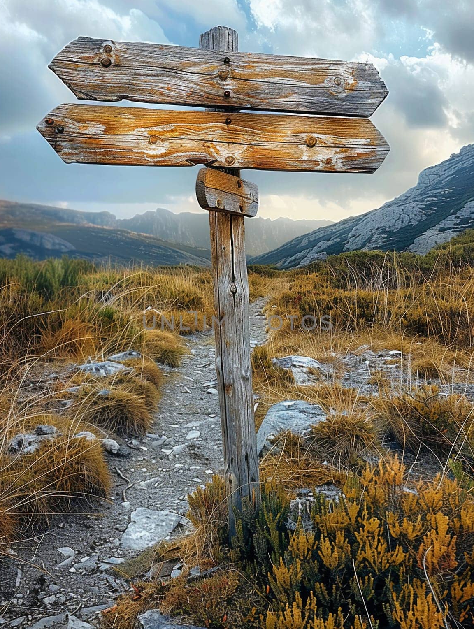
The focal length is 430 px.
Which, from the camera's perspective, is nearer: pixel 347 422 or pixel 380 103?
pixel 380 103

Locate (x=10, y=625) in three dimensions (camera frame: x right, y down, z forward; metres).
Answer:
(-1.28, 1.77, 2.39)

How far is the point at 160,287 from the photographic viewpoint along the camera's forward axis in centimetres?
1112

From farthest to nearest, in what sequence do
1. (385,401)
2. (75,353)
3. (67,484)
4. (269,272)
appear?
(269,272), (75,353), (385,401), (67,484)

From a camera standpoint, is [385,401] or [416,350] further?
[416,350]

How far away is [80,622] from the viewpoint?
2439 mm

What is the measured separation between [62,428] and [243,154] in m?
3.26

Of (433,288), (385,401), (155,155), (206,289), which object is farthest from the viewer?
(206,289)

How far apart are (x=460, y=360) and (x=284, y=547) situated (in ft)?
16.7

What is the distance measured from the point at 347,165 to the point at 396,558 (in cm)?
219

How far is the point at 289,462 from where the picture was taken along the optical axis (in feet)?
12.1

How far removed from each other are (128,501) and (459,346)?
574cm

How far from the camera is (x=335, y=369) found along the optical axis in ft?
21.2

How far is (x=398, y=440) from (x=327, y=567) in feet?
8.42

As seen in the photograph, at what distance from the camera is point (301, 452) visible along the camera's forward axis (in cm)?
393

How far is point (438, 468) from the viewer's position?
3.97m

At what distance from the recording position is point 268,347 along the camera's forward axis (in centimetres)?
743

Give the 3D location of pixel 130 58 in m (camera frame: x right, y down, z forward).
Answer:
(-0.56, -1.34, 2.25)

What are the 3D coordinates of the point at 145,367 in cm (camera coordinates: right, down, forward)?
(-134, 78, 624)

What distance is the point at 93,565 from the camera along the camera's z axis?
3.03 metres

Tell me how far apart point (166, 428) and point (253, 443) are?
9.37 ft

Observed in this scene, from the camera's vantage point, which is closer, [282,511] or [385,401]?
[282,511]

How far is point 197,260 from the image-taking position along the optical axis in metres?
35.4
